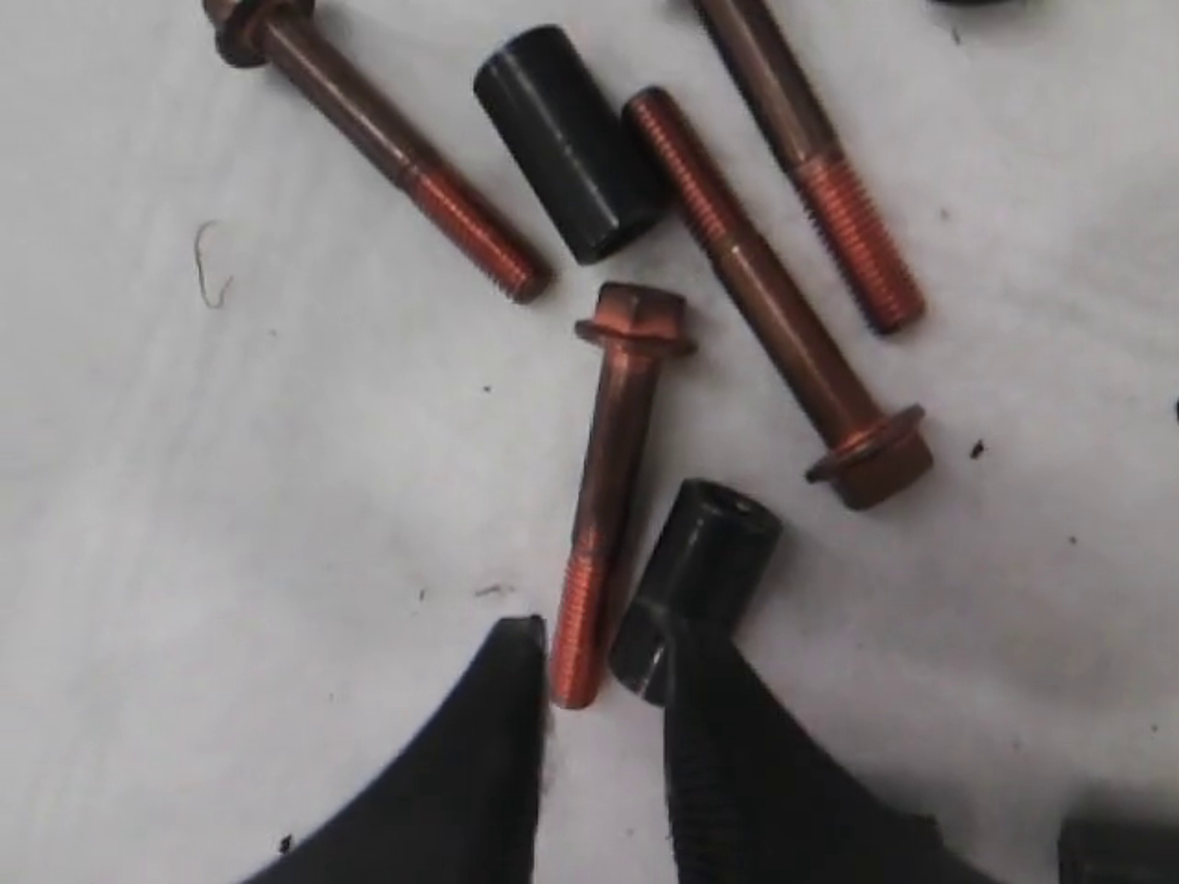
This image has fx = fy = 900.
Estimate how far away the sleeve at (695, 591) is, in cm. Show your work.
Actual span ≈ 3.7 cm
Edge pixels: (648, 700), (738, 494)
Span in the image = √((738 - 648)² + (700 - 494)²) = 225 px
Distance from the camera = focal length × actual span / span in the image = 900 × 3.7 / 225 = 14.8 cm
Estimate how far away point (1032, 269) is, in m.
0.140
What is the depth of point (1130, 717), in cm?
14.6
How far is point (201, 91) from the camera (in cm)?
17.2
